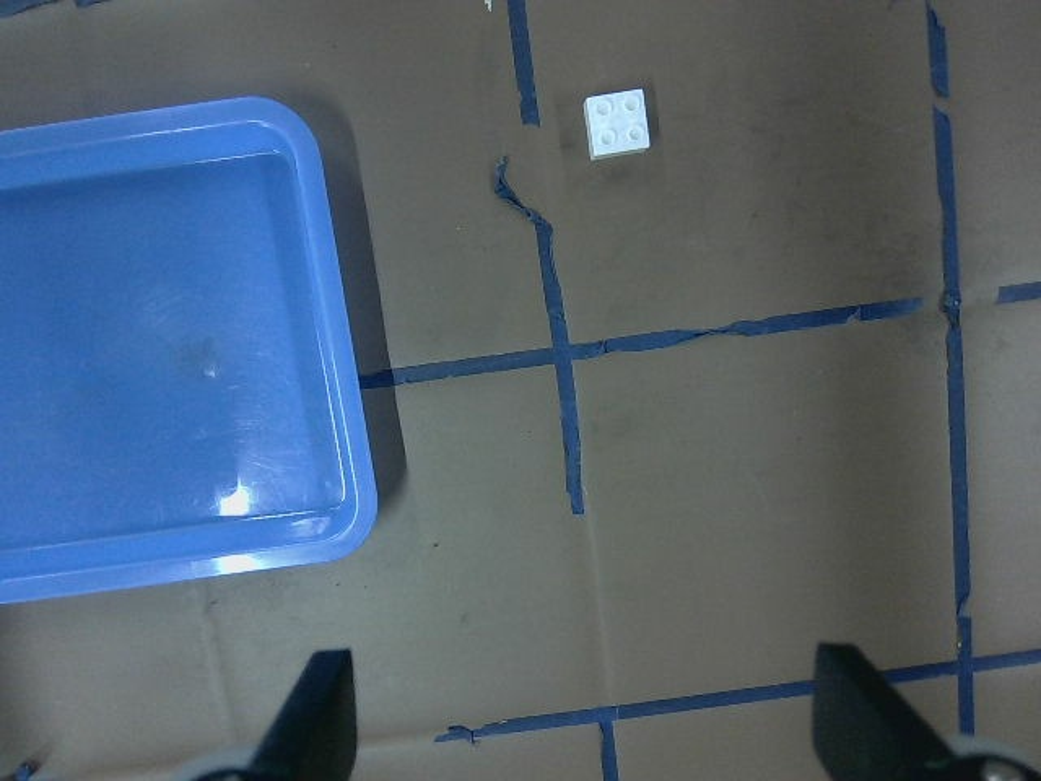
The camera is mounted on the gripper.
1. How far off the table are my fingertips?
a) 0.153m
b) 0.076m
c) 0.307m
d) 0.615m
c
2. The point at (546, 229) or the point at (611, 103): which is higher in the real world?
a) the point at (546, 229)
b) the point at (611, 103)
b
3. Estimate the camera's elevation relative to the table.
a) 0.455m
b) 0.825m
a
